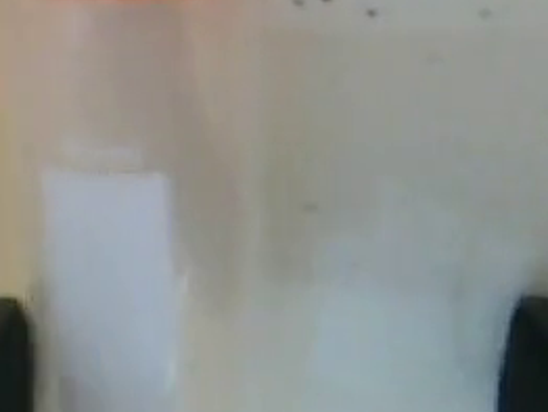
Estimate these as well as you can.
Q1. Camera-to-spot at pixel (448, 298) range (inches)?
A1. about 5 inches

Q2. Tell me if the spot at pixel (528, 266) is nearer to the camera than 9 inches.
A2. yep

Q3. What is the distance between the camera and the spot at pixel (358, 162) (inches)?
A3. about 5 inches

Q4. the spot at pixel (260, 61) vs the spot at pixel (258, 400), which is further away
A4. the spot at pixel (258, 400)

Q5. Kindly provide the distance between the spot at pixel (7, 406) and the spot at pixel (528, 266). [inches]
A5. about 2 inches

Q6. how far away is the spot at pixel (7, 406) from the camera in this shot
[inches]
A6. about 4 inches

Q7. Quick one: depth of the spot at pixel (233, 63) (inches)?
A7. about 5 inches

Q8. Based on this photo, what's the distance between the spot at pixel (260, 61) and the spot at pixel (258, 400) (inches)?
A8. about 2 inches

